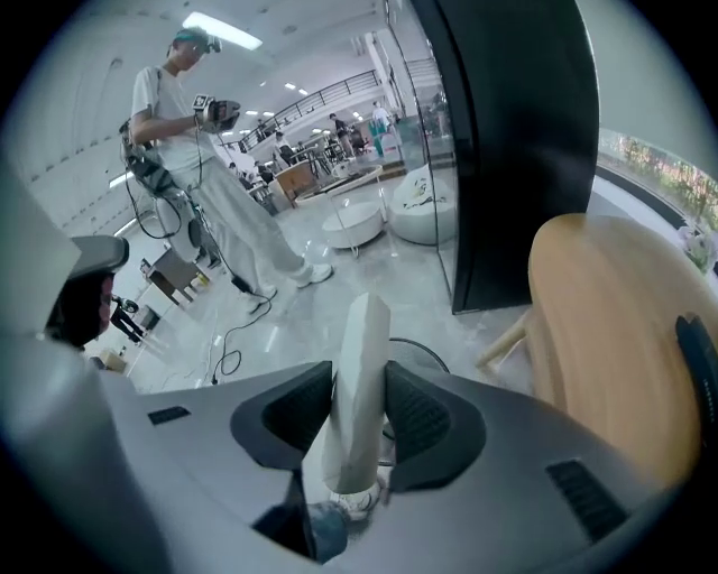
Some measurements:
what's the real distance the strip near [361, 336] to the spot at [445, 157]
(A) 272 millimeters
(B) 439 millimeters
(B)

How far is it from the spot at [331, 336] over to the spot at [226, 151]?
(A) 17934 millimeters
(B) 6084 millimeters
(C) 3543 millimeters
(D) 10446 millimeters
(B)

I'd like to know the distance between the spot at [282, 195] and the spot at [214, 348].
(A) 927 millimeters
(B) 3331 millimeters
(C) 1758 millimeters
(B)

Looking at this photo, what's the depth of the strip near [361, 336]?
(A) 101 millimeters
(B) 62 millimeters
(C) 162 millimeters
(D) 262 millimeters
(A)

